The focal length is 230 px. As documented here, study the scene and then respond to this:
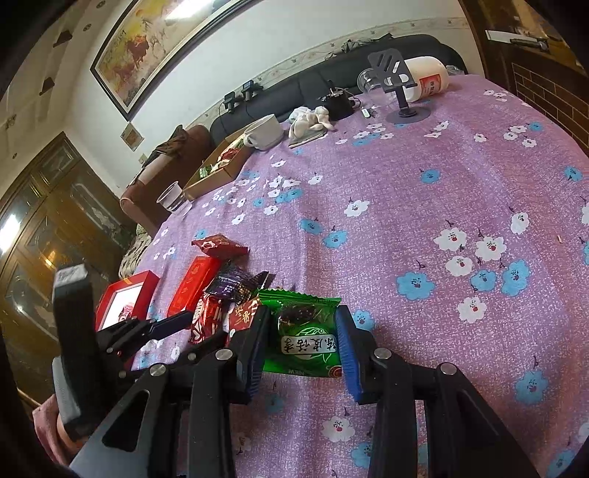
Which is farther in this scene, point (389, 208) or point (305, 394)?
point (389, 208)

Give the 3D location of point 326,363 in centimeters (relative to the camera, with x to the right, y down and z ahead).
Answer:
(1.2, 5.2, 9.7)

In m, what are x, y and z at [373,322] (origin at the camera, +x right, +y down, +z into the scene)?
(0.050, 0.047, 0.144)

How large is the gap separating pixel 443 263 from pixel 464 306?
0.124 feet

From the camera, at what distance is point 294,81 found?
3.809 ft

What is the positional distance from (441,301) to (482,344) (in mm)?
43

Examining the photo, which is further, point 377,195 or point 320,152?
point 320,152

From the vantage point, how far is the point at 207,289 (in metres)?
0.227

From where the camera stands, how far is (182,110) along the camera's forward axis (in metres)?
1.549

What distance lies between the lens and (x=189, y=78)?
129.3 cm

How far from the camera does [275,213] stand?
28.7 centimetres

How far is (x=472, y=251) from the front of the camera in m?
0.133

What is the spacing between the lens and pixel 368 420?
0.103 metres

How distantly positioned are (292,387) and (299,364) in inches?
2.32

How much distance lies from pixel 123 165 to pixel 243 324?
3216 millimetres

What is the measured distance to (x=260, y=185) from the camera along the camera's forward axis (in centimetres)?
36.5

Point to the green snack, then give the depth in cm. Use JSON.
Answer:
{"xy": [306, 331], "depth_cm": 10.5}

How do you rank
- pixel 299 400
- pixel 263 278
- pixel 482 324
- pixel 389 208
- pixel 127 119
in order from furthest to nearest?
pixel 127 119 > pixel 263 278 > pixel 389 208 > pixel 299 400 > pixel 482 324
